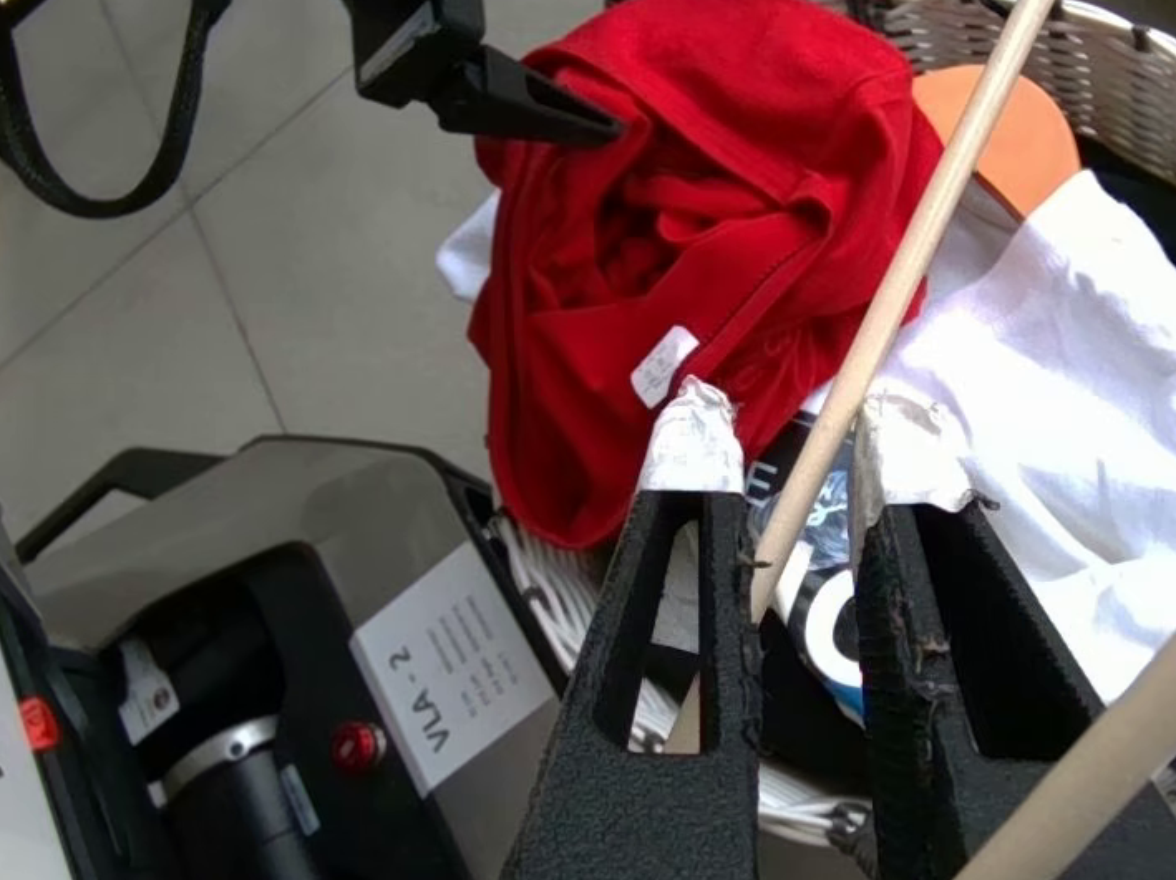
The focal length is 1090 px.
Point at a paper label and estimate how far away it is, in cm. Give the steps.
Pixel: (445, 658)
Opposite edges: (404, 592), (488, 745)
Size in pixels = √((488 - 404)² + (745 - 592)²) = 175 px
Actual size ≈ 9.7 cm
Depth = focal length × actual size / size in pixels = 1090 × 9.7 / 175 = 60.4 cm
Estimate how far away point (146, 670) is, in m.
0.700
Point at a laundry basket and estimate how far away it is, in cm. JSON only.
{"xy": [1145, 95], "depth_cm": 43.4}
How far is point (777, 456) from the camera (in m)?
0.416
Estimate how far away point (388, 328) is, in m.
0.970
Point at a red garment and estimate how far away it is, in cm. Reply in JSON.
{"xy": [719, 227], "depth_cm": 39.2}
